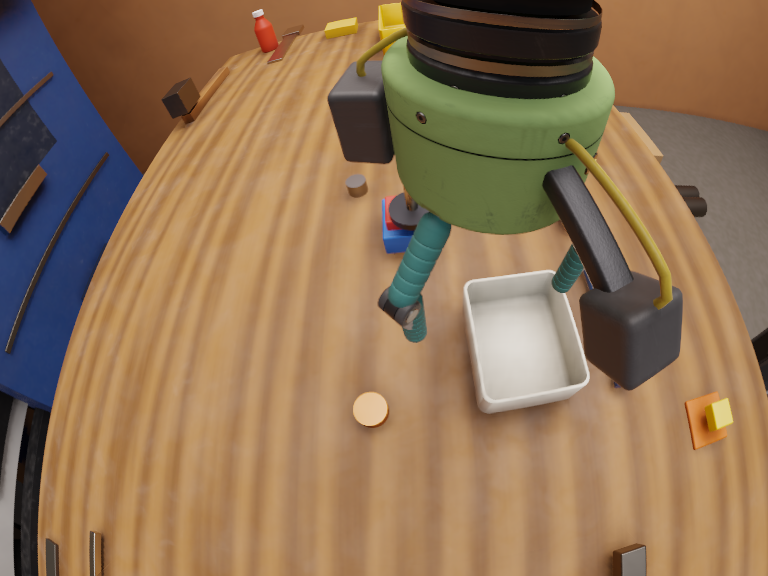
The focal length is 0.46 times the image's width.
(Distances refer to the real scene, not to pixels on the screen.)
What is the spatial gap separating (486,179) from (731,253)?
2.040 meters

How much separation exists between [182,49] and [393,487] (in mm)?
2384

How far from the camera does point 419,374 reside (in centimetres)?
31.2

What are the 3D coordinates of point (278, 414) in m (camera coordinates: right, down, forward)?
(-0.100, 0.120, 0.310)

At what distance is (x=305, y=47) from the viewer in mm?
824

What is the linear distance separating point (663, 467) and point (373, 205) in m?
0.431

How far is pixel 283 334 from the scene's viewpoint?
35.5 centimetres

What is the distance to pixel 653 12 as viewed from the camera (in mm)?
1219

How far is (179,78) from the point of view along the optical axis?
1.705m

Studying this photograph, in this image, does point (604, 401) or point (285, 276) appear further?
point (285, 276)

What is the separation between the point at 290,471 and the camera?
0.919 feet

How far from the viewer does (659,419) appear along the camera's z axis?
0.797 feet

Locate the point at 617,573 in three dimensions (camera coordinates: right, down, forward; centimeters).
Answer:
(18.4, 22.5, 16.9)

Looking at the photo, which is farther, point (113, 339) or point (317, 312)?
point (113, 339)

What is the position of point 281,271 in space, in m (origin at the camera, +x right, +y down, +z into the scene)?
(-0.119, -0.019, 0.399)

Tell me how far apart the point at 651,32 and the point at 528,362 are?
98.54 inches

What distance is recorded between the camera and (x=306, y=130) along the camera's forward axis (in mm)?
555

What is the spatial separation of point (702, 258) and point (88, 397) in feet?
2.710

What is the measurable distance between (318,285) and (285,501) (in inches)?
8.83

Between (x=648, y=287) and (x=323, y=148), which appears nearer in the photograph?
(x=648, y=287)

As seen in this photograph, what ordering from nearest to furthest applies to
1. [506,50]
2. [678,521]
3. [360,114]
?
[506,50] → [360,114] → [678,521]

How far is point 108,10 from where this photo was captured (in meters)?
1.168

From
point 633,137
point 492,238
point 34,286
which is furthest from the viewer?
point 34,286
